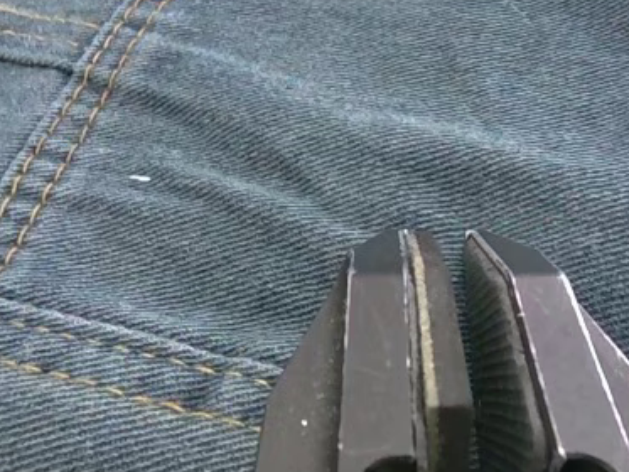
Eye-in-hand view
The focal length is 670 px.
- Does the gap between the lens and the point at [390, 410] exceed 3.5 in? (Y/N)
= N.
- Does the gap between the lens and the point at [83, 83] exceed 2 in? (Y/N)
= Y.
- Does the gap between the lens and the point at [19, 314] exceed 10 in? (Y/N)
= N.
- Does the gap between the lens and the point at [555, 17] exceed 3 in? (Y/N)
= Y.
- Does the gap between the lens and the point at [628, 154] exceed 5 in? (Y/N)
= N.
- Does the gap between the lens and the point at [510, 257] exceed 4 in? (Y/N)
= N.
